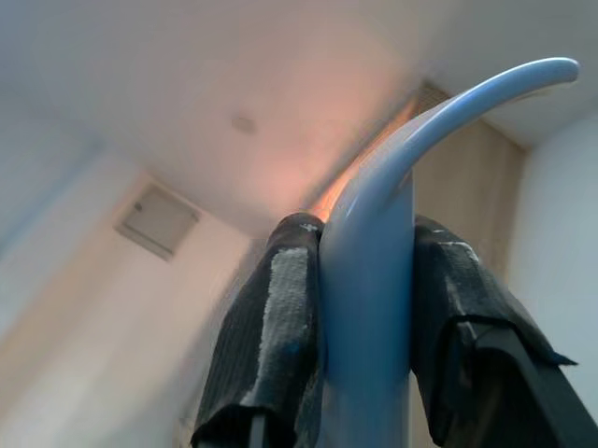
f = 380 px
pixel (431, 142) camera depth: 0.070 m
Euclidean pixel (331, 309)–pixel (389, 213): 0.023 m
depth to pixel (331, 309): 0.076 m
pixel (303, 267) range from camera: 0.065 m
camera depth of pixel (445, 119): 0.069 m
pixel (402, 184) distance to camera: 0.072 m
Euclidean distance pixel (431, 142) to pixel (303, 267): 0.033 m
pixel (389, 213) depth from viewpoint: 0.072 m
